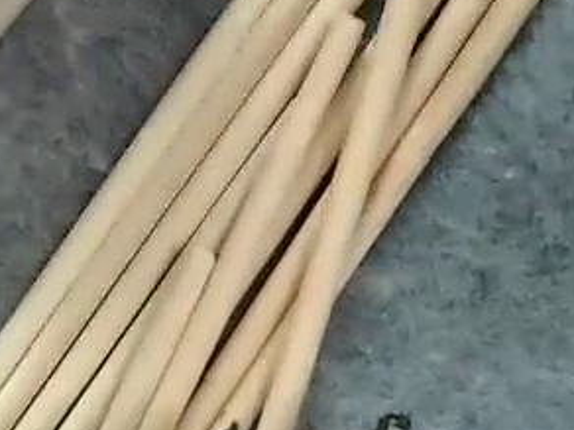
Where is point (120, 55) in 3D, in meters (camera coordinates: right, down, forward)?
(-0.028, -0.026, 0.151)

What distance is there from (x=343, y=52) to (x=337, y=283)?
36mm

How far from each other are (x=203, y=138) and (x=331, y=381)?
4.5 centimetres

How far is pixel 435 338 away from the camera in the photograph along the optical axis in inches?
5.62

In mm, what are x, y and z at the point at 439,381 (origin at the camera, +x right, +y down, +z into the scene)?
(25, 27, 143)

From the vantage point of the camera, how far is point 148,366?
14.9 centimetres

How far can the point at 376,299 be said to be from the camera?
5.68 inches

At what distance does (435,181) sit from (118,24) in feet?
0.191

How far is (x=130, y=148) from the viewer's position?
0.486ft

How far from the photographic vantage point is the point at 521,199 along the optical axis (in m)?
0.140

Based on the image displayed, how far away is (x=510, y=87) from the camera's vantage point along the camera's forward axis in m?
0.140

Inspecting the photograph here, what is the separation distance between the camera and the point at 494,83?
140 mm

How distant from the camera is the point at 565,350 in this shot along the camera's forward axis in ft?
0.456

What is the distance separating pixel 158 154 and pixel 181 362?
0.035 meters

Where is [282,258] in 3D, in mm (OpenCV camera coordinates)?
(-1, 7, 145)

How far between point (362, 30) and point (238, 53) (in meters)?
0.020

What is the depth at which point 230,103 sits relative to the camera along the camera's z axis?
144 mm
